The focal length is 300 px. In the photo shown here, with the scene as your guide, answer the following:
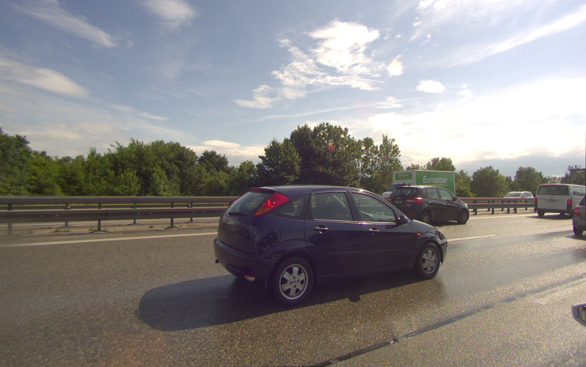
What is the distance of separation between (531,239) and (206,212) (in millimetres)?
9734

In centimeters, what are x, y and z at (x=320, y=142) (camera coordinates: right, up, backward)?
(379, 638, -4566)

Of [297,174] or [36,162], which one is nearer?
[297,174]

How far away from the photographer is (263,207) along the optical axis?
3.74 m

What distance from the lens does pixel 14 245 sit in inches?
265

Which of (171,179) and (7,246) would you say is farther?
(171,179)

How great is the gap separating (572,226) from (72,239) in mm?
15821

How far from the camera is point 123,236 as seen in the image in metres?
7.86

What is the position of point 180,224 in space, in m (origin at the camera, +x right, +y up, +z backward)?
(-4.03, -1.32, -10.52)

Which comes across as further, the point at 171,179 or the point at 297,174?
the point at 171,179

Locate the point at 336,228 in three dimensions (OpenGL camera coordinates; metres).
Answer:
(0.55, -0.55, -4.03)

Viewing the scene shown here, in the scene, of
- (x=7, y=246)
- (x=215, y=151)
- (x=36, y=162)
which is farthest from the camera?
(x=215, y=151)

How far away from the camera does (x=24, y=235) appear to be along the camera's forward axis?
7.73 m

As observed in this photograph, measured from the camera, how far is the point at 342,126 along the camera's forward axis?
49401 millimetres

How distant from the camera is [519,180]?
79812 millimetres

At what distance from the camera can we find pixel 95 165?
4821 centimetres

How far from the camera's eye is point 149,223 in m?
10.3

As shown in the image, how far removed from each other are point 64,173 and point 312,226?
52991 mm

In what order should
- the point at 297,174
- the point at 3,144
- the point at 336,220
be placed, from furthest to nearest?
the point at 3,144 → the point at 297,174 → the point at 336,220

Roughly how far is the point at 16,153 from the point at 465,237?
206 ft

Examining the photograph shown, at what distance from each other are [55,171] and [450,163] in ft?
242

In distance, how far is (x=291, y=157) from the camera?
40877 millimetres

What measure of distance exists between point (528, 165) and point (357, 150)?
2429 inches
